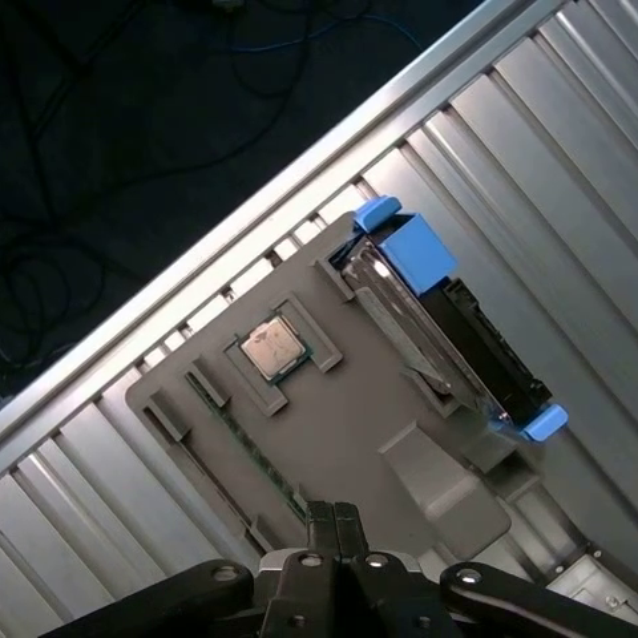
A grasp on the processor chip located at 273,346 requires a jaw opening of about 1.3 inches.
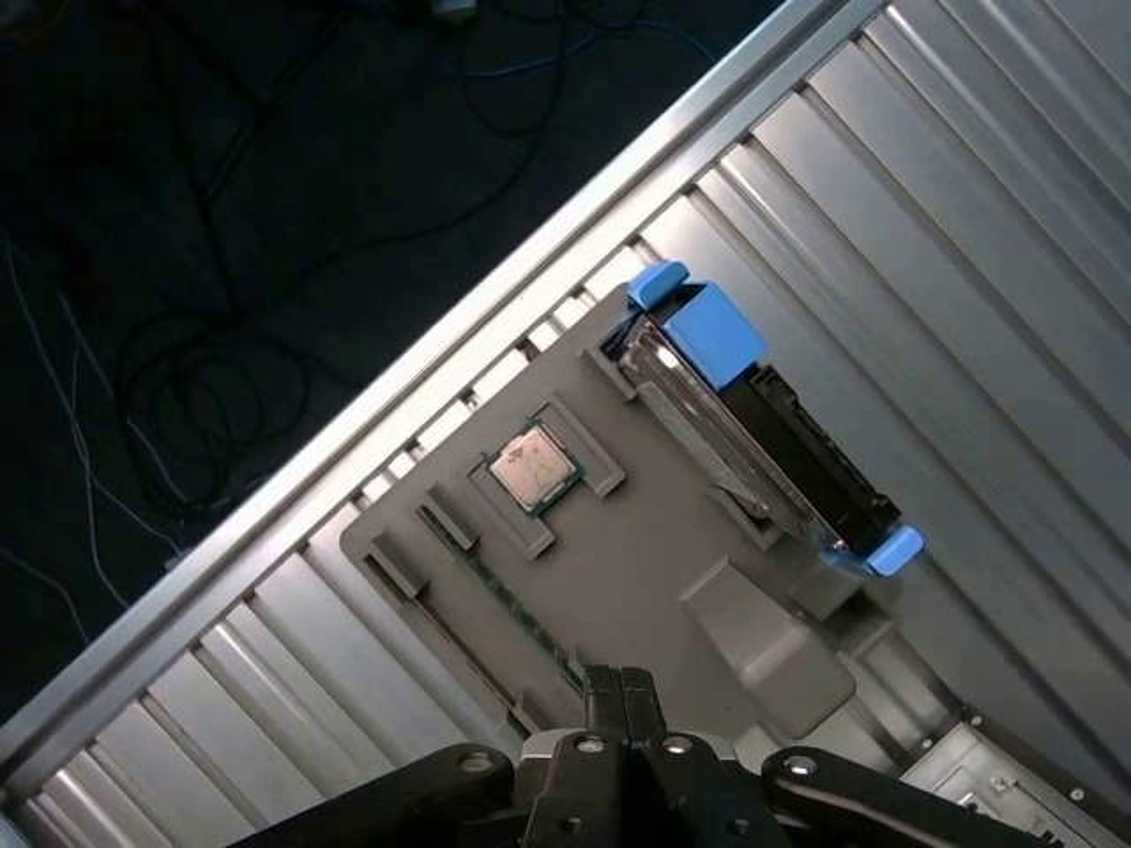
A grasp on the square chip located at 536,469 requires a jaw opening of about 1.3 inches.
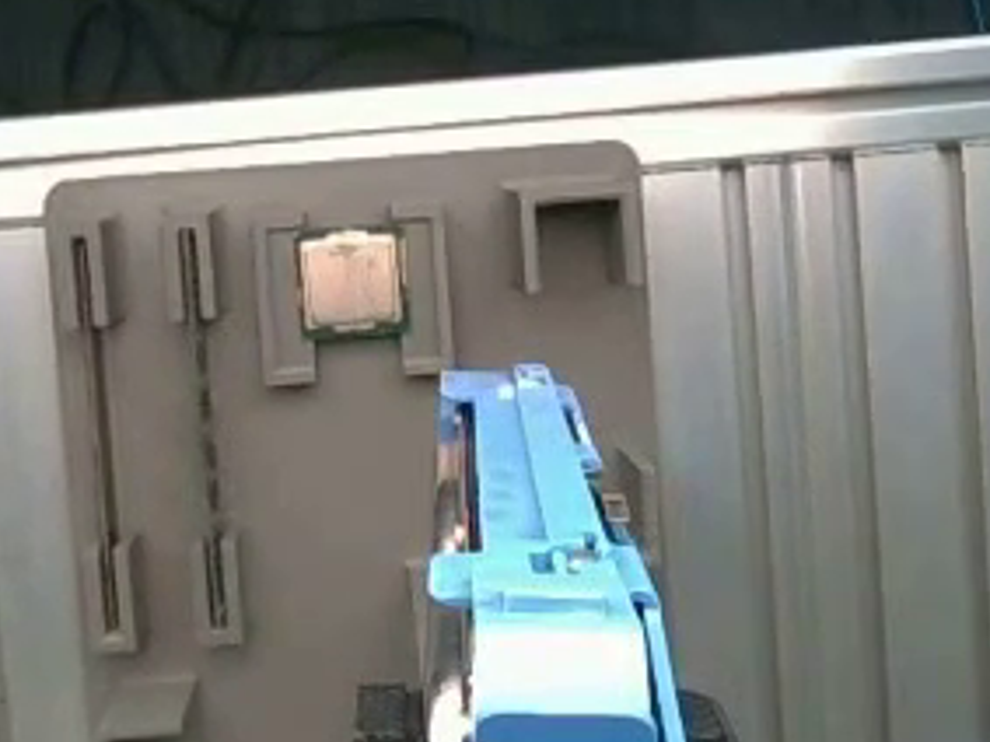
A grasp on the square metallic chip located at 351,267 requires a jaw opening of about 1.4 inches.
